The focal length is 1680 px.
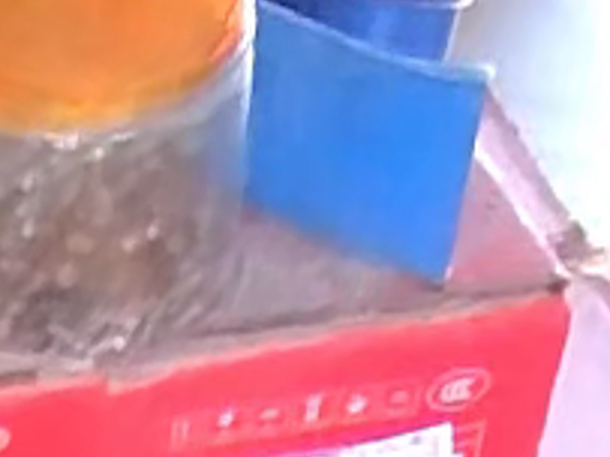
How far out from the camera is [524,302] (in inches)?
21.10

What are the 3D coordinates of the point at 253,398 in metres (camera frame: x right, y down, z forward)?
(-0.016, 0.052, 0.516)

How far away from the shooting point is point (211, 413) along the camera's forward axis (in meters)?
0.51

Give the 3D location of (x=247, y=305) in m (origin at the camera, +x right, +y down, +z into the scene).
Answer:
(-0.017, 0.023, 0.511)

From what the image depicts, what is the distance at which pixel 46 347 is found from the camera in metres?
0.49

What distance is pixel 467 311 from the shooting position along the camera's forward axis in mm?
529

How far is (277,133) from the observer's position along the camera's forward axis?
51.2cm

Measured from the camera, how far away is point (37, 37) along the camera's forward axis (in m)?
0.53

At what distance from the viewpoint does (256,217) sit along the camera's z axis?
0.54 meters

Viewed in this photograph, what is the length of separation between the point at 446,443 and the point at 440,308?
0.181ft

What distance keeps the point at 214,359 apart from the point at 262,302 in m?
0.03

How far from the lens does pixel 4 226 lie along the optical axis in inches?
20.26

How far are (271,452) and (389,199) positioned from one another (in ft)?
0.29

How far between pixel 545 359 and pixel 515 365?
13 millimetres

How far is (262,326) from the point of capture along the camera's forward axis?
1.682 feet

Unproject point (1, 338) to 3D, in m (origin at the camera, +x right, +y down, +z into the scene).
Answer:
(-0.088, 0.032, 0.488)

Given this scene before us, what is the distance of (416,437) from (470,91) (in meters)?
0.12

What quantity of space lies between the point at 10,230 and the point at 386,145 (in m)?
0.12
